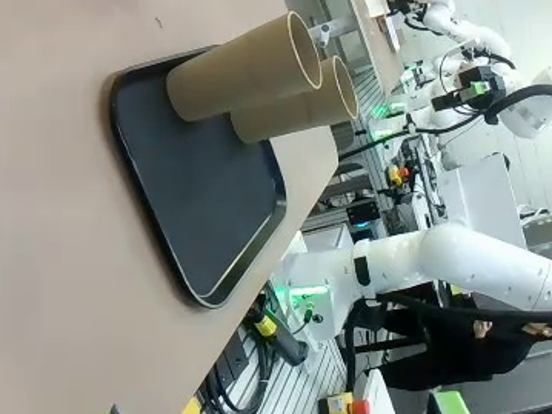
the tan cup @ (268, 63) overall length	16.9 cm
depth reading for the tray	64.7 cm
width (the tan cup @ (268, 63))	7.2 cm
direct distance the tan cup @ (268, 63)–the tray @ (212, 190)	17.3 cm
